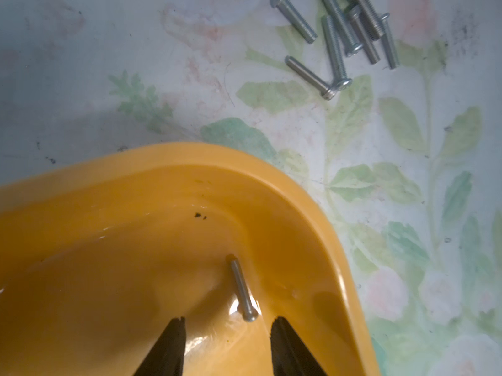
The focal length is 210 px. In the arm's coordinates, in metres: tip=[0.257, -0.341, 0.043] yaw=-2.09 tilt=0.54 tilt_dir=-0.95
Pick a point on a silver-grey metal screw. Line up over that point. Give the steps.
Silver-grey metal screw: at (294, 13)
Spot straight below the gripper: (217, 297)
Error right in the image ≈ 0.047 m
Error up in the image ≈ 0.157 m
Image right, in the arm's axes = (cos(yaw), sin(yaw)) = (cos(-2.09), sin(-2.09)) = (-0.496, -0.868)
Image up, in the arm's axes = (-sin(yaw), cos(yaw)) = (0.868, -0.496)
Move = error right · image right + error up · image up = 0.047 · (-0.496, -0.868) + 0.157 · (0.868, -0.496) = (0.113, -0.119) m
New position = tip + move = (0.257, -0.341) + (0.113, -0.119) = (0.370, -0.460) m
Distance to move = √(0.113² + (-0.119)²) = 0.164 m
Lined up before moving (within 0.02 m)? 0.164 ≥ 0.02, so no
